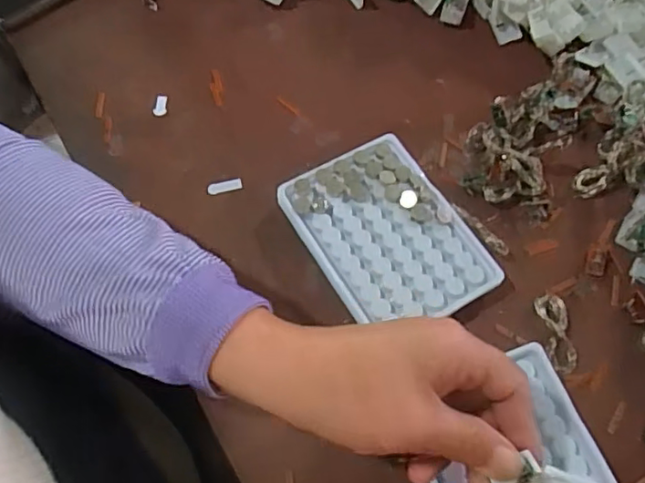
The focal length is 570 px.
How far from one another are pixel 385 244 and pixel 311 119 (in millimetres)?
120

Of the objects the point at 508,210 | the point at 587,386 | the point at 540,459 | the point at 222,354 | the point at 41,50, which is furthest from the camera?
the point at 41,50

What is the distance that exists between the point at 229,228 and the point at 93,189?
4.31 inches

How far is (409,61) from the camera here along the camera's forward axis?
453mm

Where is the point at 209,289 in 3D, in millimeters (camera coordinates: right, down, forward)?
(-54, 23, 270)

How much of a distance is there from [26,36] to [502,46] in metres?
0.384

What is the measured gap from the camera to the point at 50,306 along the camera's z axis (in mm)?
276

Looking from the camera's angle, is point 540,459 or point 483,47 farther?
point 483,47

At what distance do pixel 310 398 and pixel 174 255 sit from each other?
0.311 feet

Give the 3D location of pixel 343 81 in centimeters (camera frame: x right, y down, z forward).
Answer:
(1.6, -12.5, 44.3)

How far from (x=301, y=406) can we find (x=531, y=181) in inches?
9.65

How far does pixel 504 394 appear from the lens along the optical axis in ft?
0.910

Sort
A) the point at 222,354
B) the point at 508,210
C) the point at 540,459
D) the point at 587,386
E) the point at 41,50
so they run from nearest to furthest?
the point at 222,354 < the point at 540,459 < the point at 587,386 < the point at 508,210 < the point at 41,50

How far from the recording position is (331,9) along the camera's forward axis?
0.484 meters

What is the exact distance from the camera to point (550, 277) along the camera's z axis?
375mm

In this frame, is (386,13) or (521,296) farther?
(386,13)

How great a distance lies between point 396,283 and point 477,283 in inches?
2.03

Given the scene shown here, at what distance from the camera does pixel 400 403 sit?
0.813ft

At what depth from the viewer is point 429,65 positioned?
0.455m

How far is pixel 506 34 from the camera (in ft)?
1.539

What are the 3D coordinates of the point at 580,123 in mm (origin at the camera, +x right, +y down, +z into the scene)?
(197, -90, 430)

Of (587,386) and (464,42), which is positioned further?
(464,42)

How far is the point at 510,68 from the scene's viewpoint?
17.95 inches
